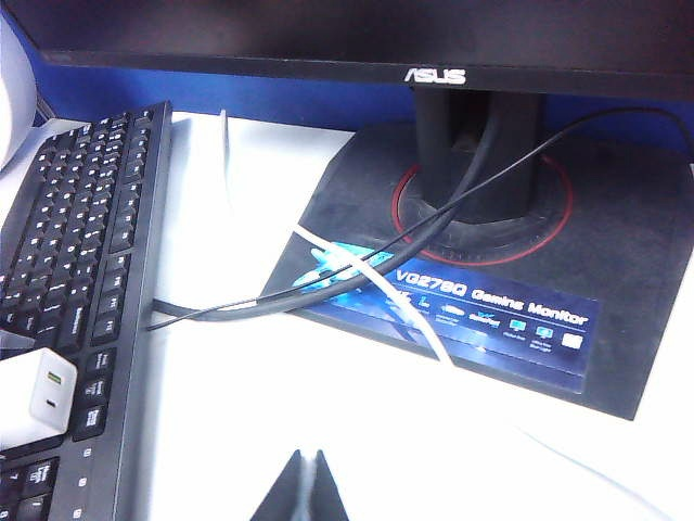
Input: Tell me how far into the scene the point at x=604, y=367 sits, measured from the camera. Reply in plain English.
Output: 0.257 m.
Input: Tell me how far into the scene the point at x=585, y=140 sits, measured from the camera. Reply in plain English.
Output: 0.358 m.
Input: Tell me how far into the scene the point at x=318, y=330 sits, measured from the camera. Reply in plain English.
Output: 0.319 m.
Input: Tell me how far into the scene the point at x=251, y=118 sits, measured from the camera. Reply in plain English.
Output: 0.503 m.
Input: Tell me how far into the scene the point at x=68, y=219 sits, measured from the camera. Reply in plain English.
Output: 0.407 m.
Input: Tell me how far into the scene the point at x=149, y=436 sits, measured from the camera. Reply in plain English.
Output: 0.297 m.
